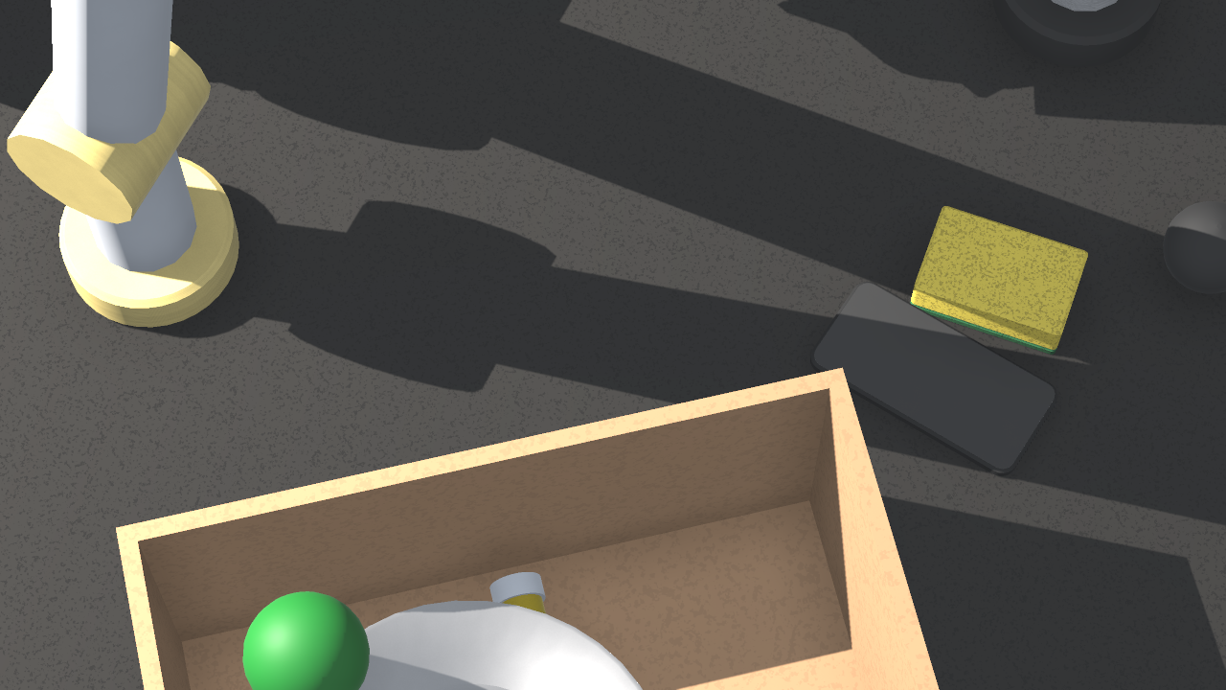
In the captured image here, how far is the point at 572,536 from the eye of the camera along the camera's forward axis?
5.326 feet

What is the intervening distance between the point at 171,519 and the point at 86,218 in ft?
0.972

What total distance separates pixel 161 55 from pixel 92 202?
145 mm

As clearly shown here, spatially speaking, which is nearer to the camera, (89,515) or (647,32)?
(89,515)

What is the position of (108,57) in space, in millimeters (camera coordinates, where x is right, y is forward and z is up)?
(-260, 1434, 148)

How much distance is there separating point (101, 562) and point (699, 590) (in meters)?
0.355

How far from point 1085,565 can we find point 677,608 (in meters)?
0.244

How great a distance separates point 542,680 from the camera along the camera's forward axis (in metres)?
1.541

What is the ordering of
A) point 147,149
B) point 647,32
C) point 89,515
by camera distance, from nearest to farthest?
1. point 147,149
2. point 89,515
3. point 647,32

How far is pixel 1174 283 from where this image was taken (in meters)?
1.728

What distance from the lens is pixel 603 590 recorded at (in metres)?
1.641

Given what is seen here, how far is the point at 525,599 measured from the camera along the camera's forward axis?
1.589 metres

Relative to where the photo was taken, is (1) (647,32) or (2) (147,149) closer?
(2) (147,149)

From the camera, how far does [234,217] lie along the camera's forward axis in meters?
1.746

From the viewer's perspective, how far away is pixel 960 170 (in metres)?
1.761

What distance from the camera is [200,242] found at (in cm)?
170.0

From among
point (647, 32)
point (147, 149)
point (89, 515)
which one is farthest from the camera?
point (647, 32)

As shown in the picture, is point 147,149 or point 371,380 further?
point 371,380

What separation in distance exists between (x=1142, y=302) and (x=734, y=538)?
29.9 centimetres

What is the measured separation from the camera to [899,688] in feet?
4.912

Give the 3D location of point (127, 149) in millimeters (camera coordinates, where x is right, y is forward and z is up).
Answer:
(-269, 1544, 108)

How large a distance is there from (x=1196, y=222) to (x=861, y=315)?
0.688ft

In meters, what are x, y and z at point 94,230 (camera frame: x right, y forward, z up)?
(-0.311, 1.669, 0.069)
